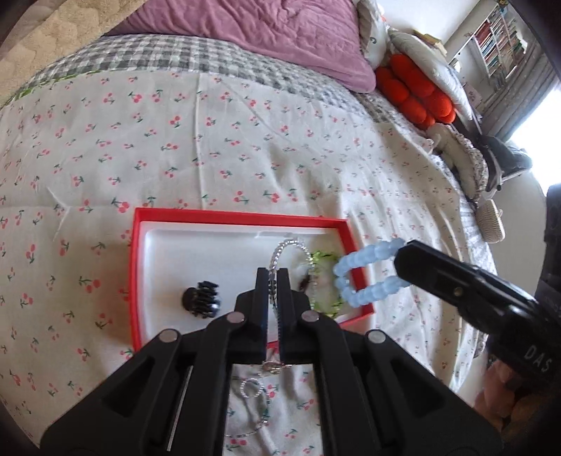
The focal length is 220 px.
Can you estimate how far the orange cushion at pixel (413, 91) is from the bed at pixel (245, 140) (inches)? Just about 31.8 in.
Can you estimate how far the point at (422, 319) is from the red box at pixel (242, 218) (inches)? Just about 12.3 in.
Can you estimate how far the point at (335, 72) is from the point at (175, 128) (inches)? Just about 20.6 in.
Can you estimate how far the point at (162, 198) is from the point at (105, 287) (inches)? Just about 3.8 in.
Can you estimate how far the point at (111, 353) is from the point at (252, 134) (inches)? Just about 11.3 in.
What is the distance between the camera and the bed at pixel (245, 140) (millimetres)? It's about 263 mm away.
